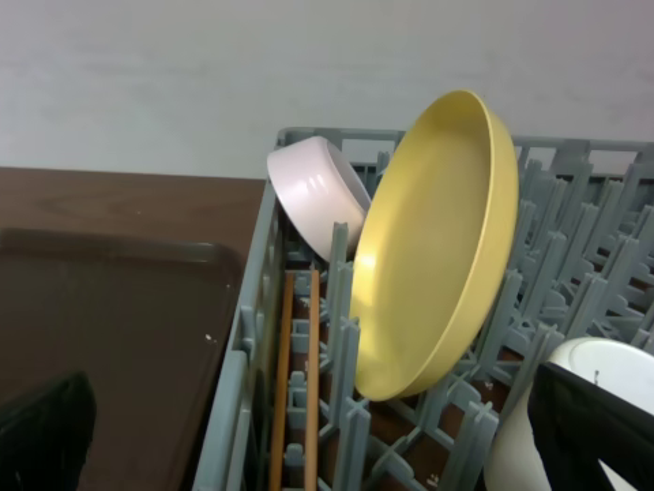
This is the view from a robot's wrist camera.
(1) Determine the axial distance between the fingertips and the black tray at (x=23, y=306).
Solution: 238mm
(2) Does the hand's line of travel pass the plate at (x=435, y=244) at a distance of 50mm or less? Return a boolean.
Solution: false
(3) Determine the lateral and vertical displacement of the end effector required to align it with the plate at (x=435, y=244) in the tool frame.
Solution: 81mm right and 43mm down
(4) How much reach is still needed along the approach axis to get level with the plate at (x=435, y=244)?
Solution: 178mm
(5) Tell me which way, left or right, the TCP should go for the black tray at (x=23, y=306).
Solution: left
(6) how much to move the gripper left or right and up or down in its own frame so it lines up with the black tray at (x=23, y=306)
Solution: 234mm left and 128mm down
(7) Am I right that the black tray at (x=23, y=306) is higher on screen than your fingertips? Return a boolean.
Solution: true
